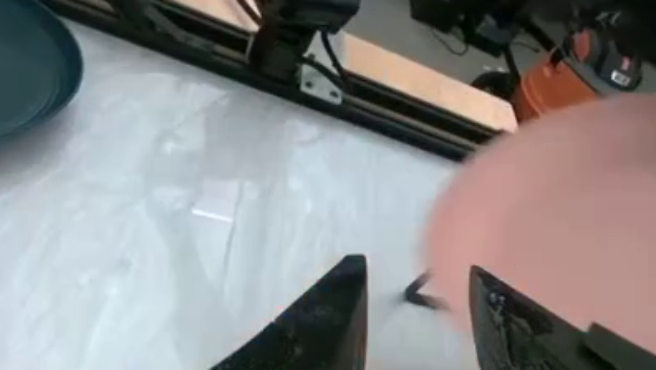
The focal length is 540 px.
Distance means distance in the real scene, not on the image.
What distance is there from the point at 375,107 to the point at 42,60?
13.11 inches

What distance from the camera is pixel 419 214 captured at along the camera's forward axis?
0.552 m

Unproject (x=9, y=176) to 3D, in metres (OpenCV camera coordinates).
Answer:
(-0.227, -0.006, 0.394)

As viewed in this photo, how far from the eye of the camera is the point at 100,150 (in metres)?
0.439

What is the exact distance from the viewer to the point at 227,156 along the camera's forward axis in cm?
49.1

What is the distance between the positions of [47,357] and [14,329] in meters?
0.027

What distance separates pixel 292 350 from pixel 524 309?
35mm

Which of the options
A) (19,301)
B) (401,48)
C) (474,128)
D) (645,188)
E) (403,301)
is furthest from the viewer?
(401,48)

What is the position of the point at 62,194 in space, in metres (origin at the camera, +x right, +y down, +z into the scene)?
(-0.193, 0.007, 0.402)

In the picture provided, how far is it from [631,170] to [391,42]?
7.310 feet

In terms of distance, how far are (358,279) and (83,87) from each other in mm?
445

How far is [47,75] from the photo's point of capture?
446mm

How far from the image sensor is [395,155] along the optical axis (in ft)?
1.950

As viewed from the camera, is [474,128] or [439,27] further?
[439,27]

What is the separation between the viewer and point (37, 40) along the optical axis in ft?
1.507

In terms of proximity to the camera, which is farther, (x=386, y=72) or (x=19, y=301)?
(x=386, y=72)

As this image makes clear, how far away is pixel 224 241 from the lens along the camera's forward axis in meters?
0.437

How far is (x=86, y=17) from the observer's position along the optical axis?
51.3 centimetres

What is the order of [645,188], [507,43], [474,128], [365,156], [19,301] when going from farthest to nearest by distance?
[507,43], [474,128], [365,156], [19,301], [645,188]

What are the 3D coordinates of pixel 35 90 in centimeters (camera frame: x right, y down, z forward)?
(-23.1, -7.5, 43.6)

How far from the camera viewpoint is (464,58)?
2.620m

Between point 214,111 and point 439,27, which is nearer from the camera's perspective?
point 214,111

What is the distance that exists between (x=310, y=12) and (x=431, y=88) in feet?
0.827
